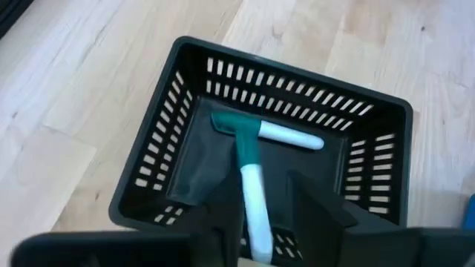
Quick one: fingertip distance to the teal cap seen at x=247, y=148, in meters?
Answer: 0.053
